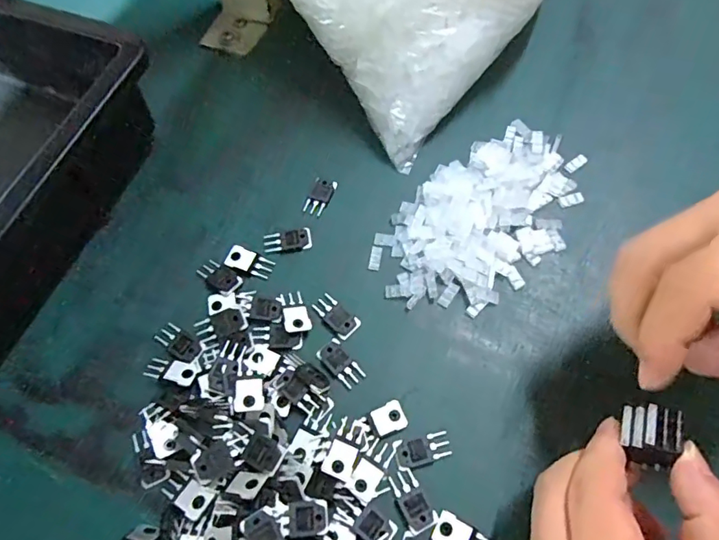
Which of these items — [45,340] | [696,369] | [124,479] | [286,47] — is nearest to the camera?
[696,369]

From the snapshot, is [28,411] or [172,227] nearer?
[28,411]

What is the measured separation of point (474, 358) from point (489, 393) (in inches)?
0.86

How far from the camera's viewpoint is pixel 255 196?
356 millimetres

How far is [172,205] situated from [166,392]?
13.8cm

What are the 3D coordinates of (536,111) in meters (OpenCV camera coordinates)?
(0.368, -0.328, 1.042)

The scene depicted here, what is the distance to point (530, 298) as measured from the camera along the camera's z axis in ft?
1.027

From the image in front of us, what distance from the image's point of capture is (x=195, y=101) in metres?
0.402

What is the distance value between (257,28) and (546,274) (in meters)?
0.312

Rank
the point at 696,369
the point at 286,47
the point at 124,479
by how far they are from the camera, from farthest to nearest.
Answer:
the point at 286,47, the point at 124,479, the point at 696,369

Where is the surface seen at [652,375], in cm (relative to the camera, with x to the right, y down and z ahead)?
(11.9, 4.3, 20.3)

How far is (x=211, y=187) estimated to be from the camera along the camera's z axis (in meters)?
0.363

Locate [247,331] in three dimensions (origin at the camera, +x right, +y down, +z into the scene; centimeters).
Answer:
(-6.8, 3.8, 30.7)

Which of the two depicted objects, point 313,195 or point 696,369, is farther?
point 313,195

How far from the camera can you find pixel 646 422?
220 millimetres

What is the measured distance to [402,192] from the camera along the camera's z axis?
1.161 feet

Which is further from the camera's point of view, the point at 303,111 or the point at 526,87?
the point at 526,87

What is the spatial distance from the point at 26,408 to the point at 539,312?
12.35 inches

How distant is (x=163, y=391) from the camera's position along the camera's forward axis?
28.9 cm

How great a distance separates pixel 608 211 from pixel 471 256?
10.8 centimetres

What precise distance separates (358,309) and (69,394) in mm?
180

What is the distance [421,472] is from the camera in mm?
269

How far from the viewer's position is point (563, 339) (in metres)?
0.299
